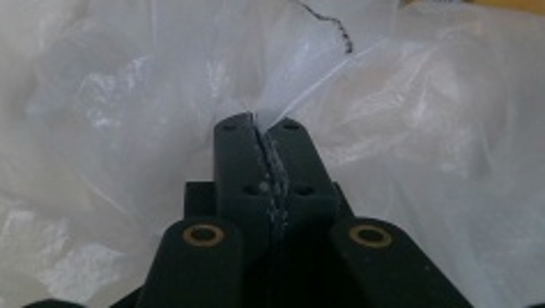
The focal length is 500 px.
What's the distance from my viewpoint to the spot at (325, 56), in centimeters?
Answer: Roughly 11.1 centimeters
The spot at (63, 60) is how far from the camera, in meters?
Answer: Roughly 0.111 meters
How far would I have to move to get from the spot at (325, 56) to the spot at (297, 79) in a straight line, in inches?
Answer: Roughly 0.3 inches
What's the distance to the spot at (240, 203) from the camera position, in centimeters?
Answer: Roughly 8.0 centimeters
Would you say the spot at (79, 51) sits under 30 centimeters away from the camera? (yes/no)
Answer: Yes
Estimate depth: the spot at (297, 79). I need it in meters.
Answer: Roughly 0.112 meters
